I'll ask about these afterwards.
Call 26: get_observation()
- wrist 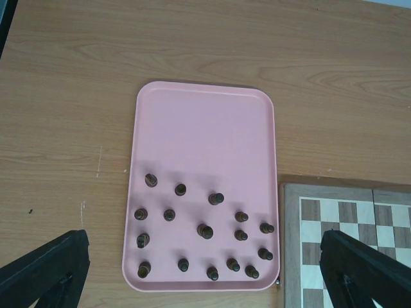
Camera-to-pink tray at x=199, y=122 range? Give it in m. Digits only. 0.402
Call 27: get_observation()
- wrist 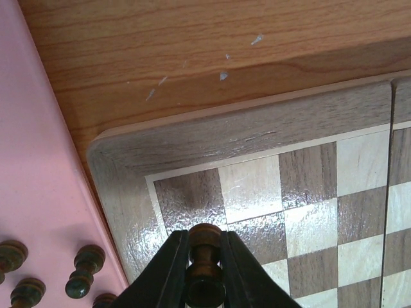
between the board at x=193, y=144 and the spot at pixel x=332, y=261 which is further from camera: spot at pixel x=332, y=261
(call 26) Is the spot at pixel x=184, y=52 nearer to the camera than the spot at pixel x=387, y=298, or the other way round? spot at pixel x=387, y=298
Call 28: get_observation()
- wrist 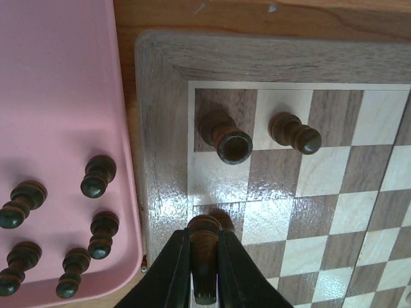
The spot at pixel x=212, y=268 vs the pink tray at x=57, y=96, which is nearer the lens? spot at pixel x=212, y=268
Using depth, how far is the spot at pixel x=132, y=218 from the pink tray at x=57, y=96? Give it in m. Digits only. 0.079
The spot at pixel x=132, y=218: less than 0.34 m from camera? Yes.
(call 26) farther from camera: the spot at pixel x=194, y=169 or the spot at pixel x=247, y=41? spot at pixel x=247, y=41
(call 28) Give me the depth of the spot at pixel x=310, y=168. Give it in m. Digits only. 0.140
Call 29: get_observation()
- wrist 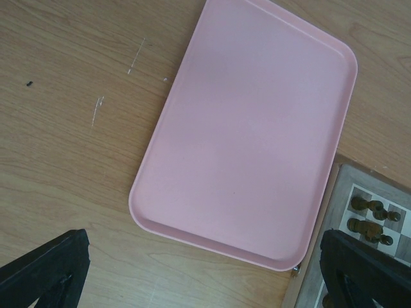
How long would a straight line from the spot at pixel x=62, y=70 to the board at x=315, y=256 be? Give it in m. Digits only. 0.349
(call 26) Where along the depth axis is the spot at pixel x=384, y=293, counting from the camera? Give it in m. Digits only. 0.062
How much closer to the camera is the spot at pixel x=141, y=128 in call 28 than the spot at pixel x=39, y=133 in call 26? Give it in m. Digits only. 0.255
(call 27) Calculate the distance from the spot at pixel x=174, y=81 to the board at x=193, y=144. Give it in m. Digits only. 0.037
